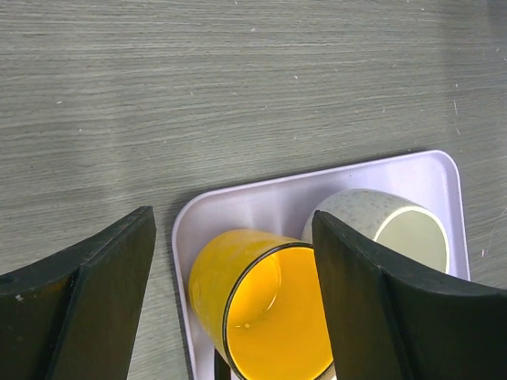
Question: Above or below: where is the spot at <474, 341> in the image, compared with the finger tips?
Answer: The spot at <474, 341> appears below the finger tips in the image.

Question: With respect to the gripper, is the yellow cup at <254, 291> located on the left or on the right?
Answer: Right, judging by the image.

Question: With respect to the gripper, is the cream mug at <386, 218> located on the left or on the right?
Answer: Right, judging by the image.

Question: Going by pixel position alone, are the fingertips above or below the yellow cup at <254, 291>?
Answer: The fingertips appear above the yellow cup at <254, 291> in the photo.

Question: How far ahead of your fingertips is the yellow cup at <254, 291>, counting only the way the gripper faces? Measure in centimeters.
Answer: About 2.4 cm.

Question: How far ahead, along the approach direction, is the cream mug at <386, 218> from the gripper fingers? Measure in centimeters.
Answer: Still 4.4 cm.

